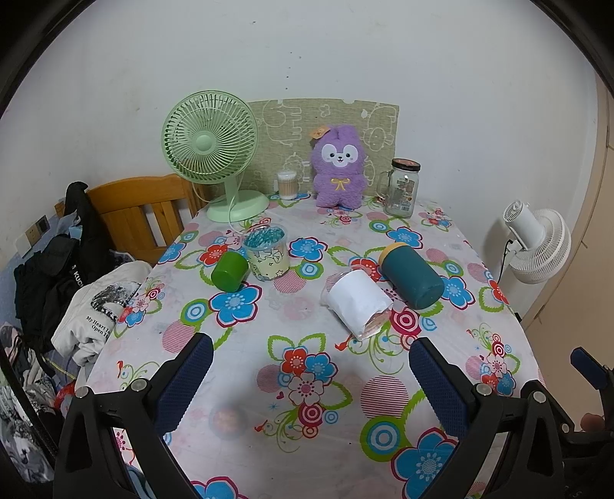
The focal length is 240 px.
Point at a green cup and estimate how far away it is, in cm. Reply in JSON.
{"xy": [229, 272], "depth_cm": 34.2}
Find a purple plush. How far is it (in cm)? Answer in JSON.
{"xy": [337, 156], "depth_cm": 53.4}
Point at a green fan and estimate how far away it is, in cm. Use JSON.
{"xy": [210, 134], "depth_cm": 38.2}
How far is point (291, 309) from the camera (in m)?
0.340
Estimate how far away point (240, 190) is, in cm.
66.2
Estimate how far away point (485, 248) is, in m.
0.759
